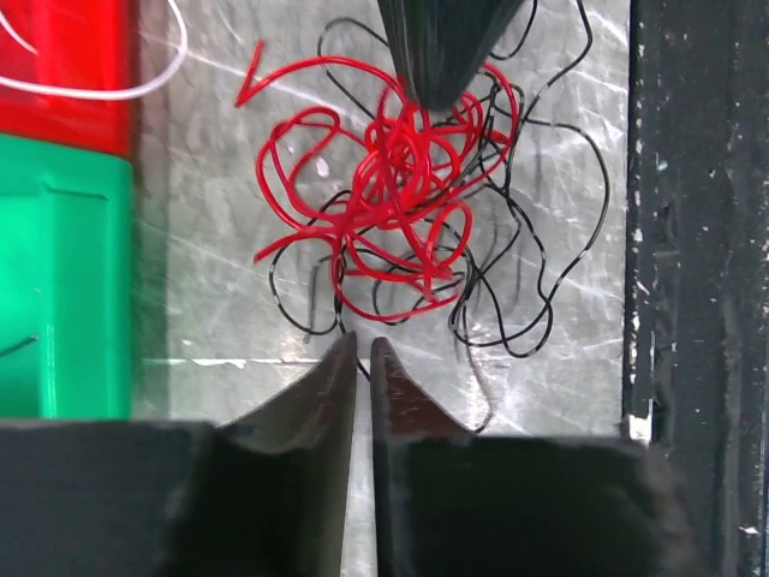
Which edge of the photo, right or left, is the red tray at (81, 39) farther from? Right.
If a printed copy of the photo were rotated by 180 degrees once, where would the red tray at (81, 39) be, left or right? Right.
